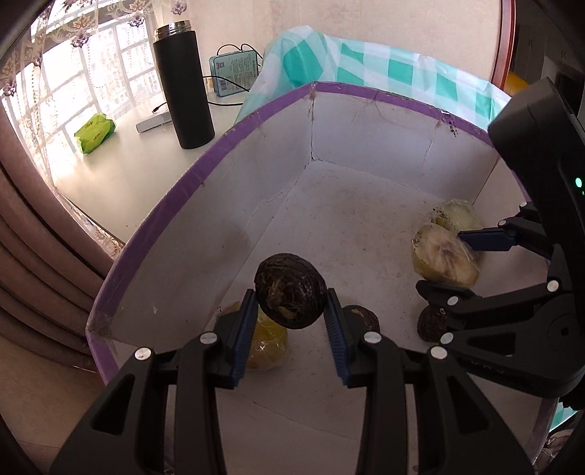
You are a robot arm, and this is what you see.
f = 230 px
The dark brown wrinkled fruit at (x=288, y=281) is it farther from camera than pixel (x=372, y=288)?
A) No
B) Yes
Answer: A)
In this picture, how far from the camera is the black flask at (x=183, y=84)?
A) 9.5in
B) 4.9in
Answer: A)
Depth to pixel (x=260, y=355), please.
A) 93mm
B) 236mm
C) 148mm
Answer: C)
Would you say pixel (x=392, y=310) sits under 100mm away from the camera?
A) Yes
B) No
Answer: B)
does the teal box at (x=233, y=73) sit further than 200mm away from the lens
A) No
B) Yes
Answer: B)
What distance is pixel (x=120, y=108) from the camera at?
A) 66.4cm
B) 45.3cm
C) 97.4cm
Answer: A)
